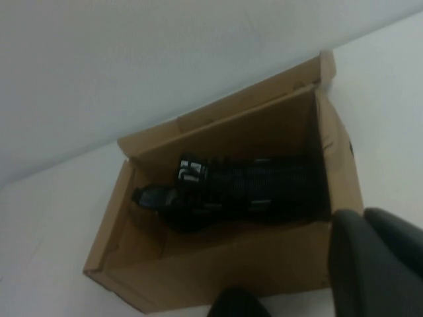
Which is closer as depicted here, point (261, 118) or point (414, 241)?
point (414, 241)

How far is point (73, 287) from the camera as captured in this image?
70.0 cm

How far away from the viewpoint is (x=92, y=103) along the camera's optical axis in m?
0.914

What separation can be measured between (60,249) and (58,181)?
10.47 inches

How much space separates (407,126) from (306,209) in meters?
0.181

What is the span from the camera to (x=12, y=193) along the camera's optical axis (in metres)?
1.132

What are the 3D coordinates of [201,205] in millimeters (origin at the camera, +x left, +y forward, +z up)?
(6, 550, -58)

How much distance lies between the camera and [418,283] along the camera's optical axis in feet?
0.261

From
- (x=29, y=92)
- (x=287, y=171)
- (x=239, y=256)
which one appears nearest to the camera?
(x=239, y=256)

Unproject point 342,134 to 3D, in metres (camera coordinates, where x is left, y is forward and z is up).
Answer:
(-0.169, 0.497, 0.036)

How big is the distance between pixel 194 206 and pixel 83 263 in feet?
0.992

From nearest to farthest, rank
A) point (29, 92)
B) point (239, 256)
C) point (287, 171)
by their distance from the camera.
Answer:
1. point (239, 256)
2. point (287, 171)
3. point (29, 92)

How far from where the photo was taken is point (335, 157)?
0.419 m

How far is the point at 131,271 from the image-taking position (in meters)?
0.468

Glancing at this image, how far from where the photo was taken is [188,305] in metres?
0.532

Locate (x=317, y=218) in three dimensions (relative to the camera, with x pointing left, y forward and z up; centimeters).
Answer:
(-14.5, 51.8, -7.3)

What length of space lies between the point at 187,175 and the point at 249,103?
281 millimetres

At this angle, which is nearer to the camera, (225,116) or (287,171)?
(287,171)

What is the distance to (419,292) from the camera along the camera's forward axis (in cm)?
7.6

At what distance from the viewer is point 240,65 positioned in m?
0.819

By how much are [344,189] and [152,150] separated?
32.0cm

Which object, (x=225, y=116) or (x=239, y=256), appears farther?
(x=225, y=116)

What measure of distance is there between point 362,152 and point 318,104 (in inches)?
4.83
